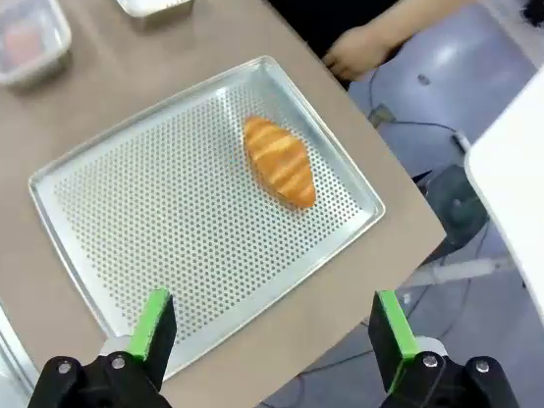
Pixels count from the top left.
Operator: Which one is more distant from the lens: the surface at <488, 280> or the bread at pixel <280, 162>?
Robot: The surface at <488, 280>.
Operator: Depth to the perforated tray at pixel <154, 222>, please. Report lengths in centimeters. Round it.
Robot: 43 cm.
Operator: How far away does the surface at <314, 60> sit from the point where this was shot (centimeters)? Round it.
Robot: 56 cm.
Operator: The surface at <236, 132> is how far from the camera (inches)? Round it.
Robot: 19 in.
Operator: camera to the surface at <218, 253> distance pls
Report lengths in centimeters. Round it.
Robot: 44 cm.
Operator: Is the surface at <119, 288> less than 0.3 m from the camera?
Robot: No.
